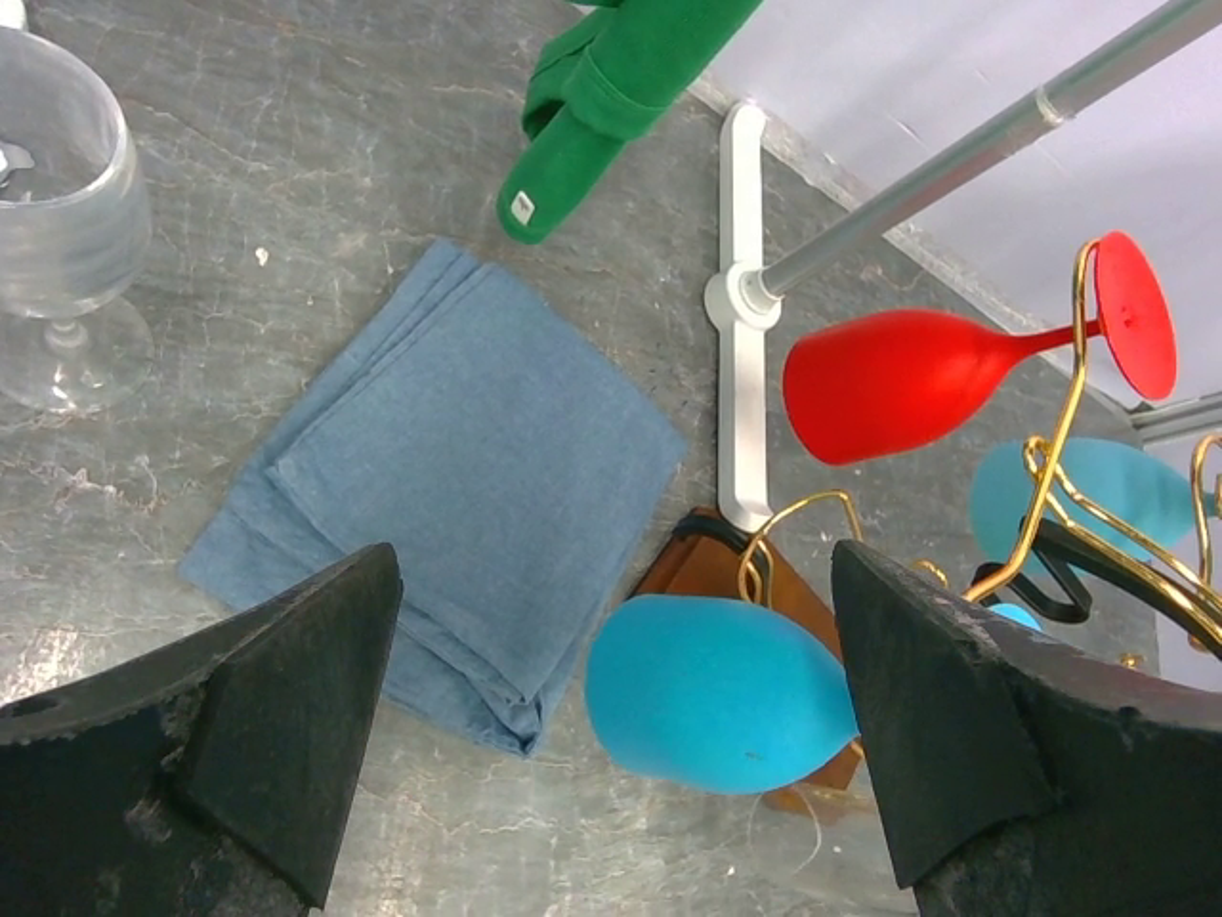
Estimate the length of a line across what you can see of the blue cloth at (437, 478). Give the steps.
Physical size ≈ 20.6 cm
Edges: (301, 399), (616, 584)
Size in the image = √((616 − 301)² + (584 − 399)²) = 365 px
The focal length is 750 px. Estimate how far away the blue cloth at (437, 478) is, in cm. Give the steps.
Depth = focal length × physical size / size in the image = 750 × 20.6 / 365 = 42.3 cm
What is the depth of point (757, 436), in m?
0.540
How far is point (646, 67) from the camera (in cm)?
30.2
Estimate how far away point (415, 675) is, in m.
0.386
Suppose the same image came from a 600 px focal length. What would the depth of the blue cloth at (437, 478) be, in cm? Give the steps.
Depth = focal length × physical size / size in the image = 600 × 20.6 / 365 = 33.9 cm
